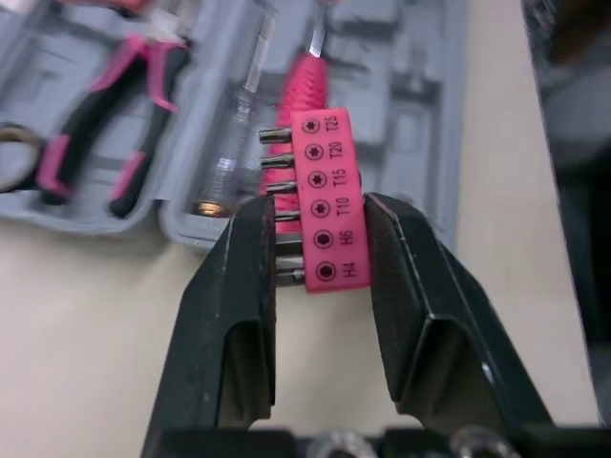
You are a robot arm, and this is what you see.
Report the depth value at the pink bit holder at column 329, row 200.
92 mm
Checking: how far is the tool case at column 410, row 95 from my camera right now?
192 mm
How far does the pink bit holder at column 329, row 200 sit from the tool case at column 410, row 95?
127 mm
